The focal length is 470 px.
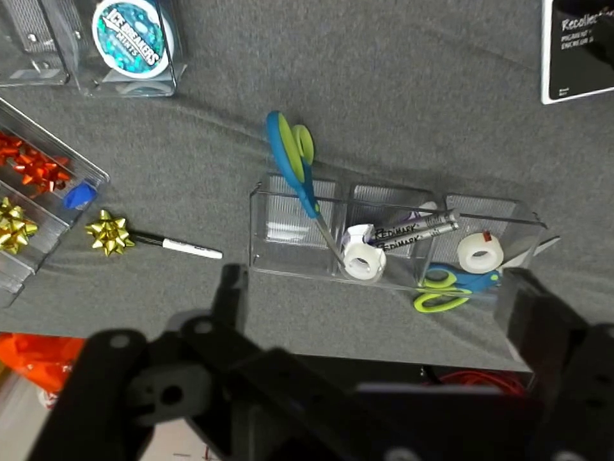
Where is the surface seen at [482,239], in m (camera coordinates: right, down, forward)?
(0.222, 0.011, 0.602)

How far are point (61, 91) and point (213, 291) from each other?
0.357 m

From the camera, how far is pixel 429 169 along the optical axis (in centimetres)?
56.3

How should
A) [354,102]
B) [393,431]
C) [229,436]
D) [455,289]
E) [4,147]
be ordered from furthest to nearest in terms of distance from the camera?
[455,289] → [4,147] → [354,102] → [229,436] → [393,431]

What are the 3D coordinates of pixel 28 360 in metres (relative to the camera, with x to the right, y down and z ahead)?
(-1.125, 0.526, 1.854)

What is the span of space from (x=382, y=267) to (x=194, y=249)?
271mm

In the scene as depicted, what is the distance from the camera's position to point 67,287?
771 millimetres

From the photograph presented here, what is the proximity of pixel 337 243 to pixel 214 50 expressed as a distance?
10.91 inches

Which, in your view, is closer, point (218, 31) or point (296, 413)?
point (296, 413)

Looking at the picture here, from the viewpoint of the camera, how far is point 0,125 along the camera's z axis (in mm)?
565

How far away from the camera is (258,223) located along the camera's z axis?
2.091 ft

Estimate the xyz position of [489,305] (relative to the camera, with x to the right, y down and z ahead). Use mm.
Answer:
(269, 111, 702)

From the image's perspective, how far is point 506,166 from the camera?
0.552m

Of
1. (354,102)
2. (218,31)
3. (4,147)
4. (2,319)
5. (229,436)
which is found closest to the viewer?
(229,436)

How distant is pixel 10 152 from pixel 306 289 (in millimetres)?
435

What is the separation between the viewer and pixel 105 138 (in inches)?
22.69

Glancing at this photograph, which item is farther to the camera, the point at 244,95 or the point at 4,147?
the point at 4,147

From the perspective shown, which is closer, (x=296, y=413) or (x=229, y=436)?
(x=296, y=413)

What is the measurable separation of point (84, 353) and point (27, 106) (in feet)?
1.852

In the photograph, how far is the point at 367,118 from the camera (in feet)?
1.734

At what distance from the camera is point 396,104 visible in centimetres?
51.4

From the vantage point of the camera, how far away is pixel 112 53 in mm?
457

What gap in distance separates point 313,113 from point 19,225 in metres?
0.428
